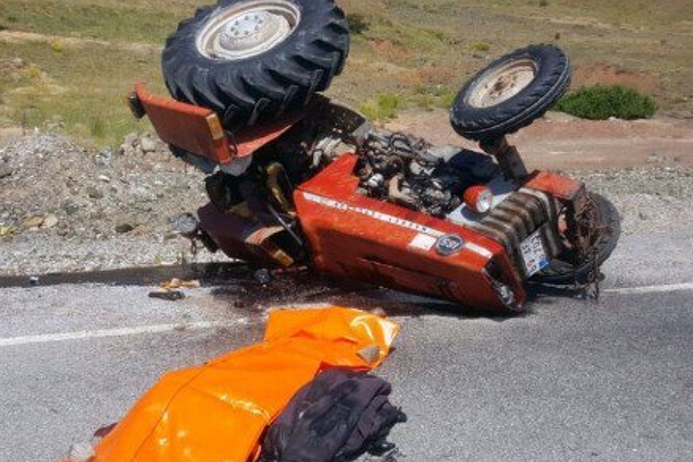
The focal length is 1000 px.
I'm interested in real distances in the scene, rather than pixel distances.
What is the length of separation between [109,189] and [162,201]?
2.03ft

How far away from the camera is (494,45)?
41855mm

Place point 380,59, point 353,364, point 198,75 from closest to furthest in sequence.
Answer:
point 353,364 → point 198,75 → point 380,59

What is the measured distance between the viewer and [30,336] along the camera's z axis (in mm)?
5837

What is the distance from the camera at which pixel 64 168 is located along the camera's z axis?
11405 millimetres

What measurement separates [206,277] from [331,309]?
6.10 ft

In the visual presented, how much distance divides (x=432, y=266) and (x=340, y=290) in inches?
42.3

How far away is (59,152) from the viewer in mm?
11826

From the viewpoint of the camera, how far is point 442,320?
5930mm

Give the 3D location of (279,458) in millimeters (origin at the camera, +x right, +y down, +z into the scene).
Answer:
(-273, 920, 4071)

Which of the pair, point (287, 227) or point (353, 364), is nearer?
point (353, 364)

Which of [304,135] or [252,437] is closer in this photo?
[252,437]

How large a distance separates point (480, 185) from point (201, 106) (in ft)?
5.81

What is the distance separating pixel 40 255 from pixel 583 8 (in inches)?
2422

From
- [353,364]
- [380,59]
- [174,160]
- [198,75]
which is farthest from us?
[380,59]

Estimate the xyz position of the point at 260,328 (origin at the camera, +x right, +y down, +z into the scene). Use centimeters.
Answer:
(-51, 57, 593)

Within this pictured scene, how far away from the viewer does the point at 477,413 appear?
4606 millimetres

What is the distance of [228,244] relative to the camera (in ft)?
22.8

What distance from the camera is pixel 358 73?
101 ft

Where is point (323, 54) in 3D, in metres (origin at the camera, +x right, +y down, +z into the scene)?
(-0.14, -1.08, 6.15)

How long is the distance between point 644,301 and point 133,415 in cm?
341

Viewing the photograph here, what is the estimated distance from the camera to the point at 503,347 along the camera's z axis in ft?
17.9
